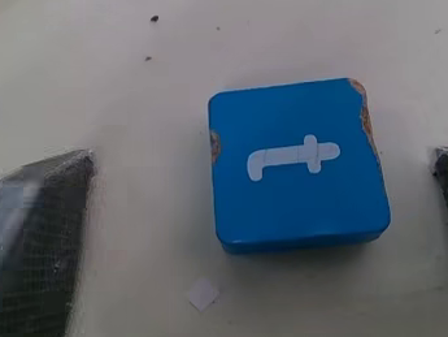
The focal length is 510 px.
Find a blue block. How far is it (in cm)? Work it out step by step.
Position in the image: (298, 177)
Endpoints: (213, 174), (379, 157)
Size in the image = sqrt((379 - 213)^2 + (174 - 157)^2) = 167 px
Actual size: about 2.9 cm
Depth = focal length * actual size / size in the image = 510 * 2.9 / 167 = 8.9 cm
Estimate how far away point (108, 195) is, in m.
0.103
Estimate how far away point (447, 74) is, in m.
0.108
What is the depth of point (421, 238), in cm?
9.5
